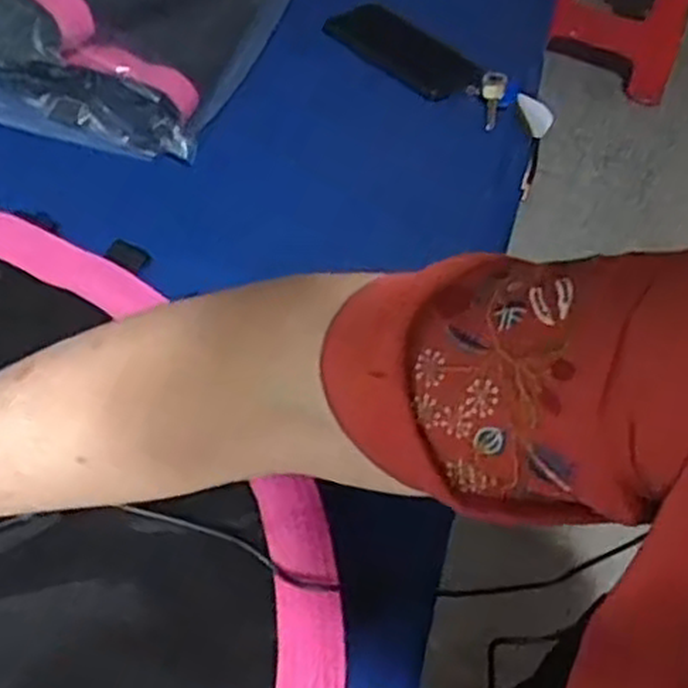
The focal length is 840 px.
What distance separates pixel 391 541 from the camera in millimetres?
487

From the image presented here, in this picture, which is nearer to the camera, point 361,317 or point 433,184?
point 361,317

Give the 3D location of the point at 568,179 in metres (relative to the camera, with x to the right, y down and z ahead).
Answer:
(0.485, -0.356, 1.795)

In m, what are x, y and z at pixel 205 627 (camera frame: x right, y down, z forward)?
(-0.077, 0.158, 0.472)

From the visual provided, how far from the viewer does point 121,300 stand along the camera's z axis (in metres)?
0.606

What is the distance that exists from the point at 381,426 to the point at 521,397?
6.1 cm

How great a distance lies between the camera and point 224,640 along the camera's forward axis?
1.532ft

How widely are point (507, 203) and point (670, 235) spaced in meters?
1.116

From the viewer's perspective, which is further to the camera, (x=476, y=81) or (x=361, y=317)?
(x=476, y=81)

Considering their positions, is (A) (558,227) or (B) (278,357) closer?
(B) (278,357)

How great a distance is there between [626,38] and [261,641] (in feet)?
6.020

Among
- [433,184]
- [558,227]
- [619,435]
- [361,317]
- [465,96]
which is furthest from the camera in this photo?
[558,227]

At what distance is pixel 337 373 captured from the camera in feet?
1.051

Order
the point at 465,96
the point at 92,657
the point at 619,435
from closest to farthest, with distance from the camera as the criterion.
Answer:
the point at 619,435 < the point at 92,657 < the point at 465,96

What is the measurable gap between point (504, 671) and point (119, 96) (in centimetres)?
88.7

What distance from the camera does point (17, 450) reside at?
13.79 inches

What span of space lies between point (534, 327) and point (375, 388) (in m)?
0.064

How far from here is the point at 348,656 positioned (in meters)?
0.466

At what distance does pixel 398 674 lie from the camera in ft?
1.522

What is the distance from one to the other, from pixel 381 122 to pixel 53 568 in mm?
533

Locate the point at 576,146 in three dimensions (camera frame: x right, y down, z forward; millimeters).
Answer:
(486, -412, 1732)

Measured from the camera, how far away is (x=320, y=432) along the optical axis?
0.348m

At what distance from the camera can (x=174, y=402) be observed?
1.124 feet
